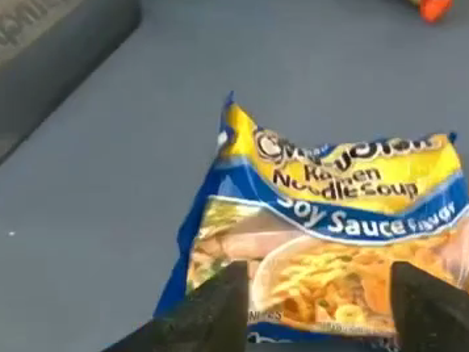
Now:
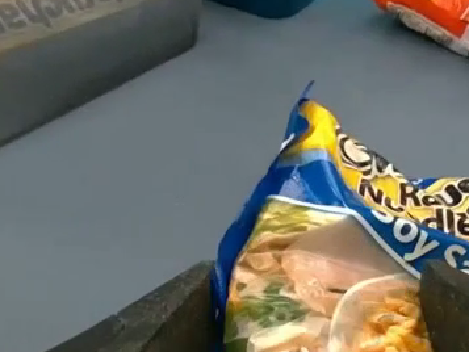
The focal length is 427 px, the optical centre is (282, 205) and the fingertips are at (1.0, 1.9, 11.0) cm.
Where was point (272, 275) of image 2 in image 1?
[217, 254]
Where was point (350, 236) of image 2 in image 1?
[265, 220]
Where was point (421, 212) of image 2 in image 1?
[319, 184]
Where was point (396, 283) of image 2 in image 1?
[298, 244]
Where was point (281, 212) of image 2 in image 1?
[219, 208]
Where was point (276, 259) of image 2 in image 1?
[219, 243]
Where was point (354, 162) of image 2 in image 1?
[268, 155]
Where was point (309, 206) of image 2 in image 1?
[237, 202]
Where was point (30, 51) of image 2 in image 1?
[9, 69]
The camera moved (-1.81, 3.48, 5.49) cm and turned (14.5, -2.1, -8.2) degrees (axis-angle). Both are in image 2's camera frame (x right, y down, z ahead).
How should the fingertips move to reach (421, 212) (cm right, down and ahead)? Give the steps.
Same point in image 1: (319, 184)
Lens distortion: small
Corrected for the turn = (319, 184) rotated by (-14.5, 2.1, 8.2) degrees = (331, 300)
Shift in x = 331 - 421 = -90 px
Pixels from centre = 331 - 282 = 49 px
Depth = (focal length * move right - pixels from centre * move ahead) / shift = (427 * (-1.81) - 49 * 5.49) / (-90) = (-772.87 - 269.01) / (-90) = -1041.88 / (-90) = 11.6 cm
Right of the camera = (x - centre x) * depth / focal length = (421 - 282) * 11.6 / 427 = 3.8 cm
Down from the camera = (y - centre y) * depth / focal length = (212 - 205) * 11.6 / 427 = 0.2 cm
Offset = (right, down, depth) - fingertips = (3.8, 0.2, 11.6) - (1.0, 1.9, 11.0) = (2.8, -1.7, 0.6) cm
Between the fingers? maybe
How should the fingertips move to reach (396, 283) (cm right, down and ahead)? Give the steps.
Same point in image 1: (298, 244)
Lens distortion: small
Corrected for the turn = (298, 244) rotated by (-14.5, 2.1, 8.2) degrees = (301, 361)
Shift in x = 301 - 396 = -95 px
Pixels from centre = 301 - 282 = 19 px
Depth = (focal length * move right - pixels from centre * move ahead) / shift = (427 * (-1.81) - 19 * 5.49) / (-95) = (-772.87 - 104.31) / (-95) = -877.18 / (-95) = 9.2 cm
Right of the camera = (x - centre x) * depth / focal length = (396 - 282) * 9.2 / 427 = 2.5 cm
Down from the camera = (y - centre y) * depth / focal length = (283 - 205) * 9.2 / 427 = 1.7 cm
Offset = (right, down, depth) - fingertips = (2.5, 1.7, 9.2) - (1.0, 1.9, 11.0) = (1.5, -0.2, -1.8) cm
Between the fingers? yes
